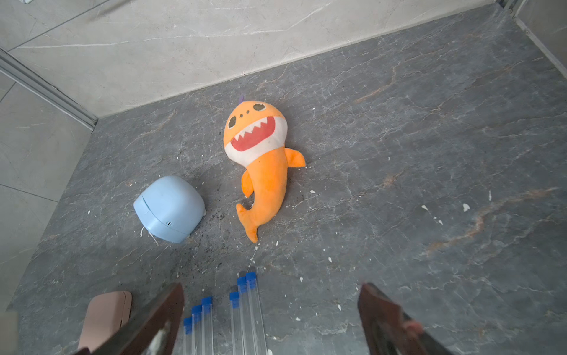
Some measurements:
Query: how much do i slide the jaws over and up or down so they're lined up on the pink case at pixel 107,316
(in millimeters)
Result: 282 mm left and 257 mm down, then it's aligned.
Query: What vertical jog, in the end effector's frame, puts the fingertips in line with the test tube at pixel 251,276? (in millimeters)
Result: The TCP, moving up or down in the end effector's frame to center on the test tube at pixel 251,276, needs to go 179 mm down.
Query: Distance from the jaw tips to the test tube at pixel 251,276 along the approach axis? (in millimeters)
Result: Roughly 150 mm.
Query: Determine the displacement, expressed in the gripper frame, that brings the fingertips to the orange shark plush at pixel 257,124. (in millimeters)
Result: Shift 29 mm left, 14 mm up and 266 mm forward.
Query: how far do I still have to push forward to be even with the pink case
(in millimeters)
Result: Approximately 138 mm.
